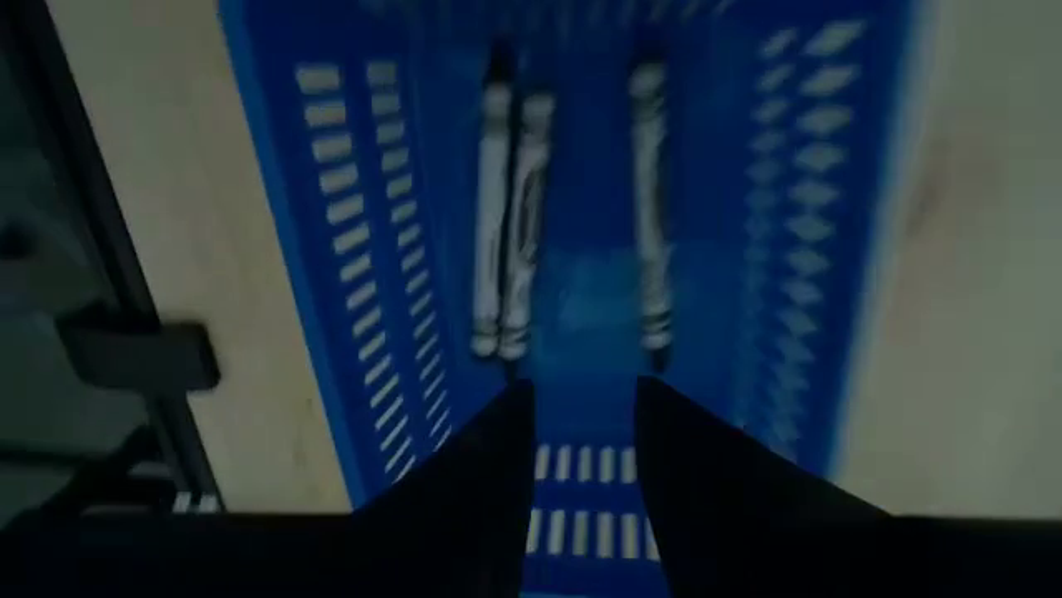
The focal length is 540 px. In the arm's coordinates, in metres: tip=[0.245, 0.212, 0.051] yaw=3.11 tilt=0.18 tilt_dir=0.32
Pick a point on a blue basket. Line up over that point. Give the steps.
Blue basket: pixel (359, 72)
Where the gripper would land: (602, 282)
Error right in the picture ≈ -0.058 m
Error up in the picture ≈ 0.059 m
Picture right, in the arm's axes = (cos(yaw), sin(yaw)) = (cos(3.11), sin(3.11)) = (-1.000, 0.032)
Picture up, in the arm's axes = (-sin(yaw), cos(yaw)) = (-0.032, -1.000)
Move = error right × picture right + error up × picture up = -0.058 × (-1.000, 0.032) + 0.059 × (-0.032, -1.000) = (0.056, -0.061) m
Goal = tip + move = (0.245, 0.212) + (0.056, -0.061) = (0.301, 0.151) m
Distance to move = √(0.056² + (-0.061)²) = 0.083 m
Lined up to begin with (within 0.02 m)? 0.083 ≥ 0.02, so no
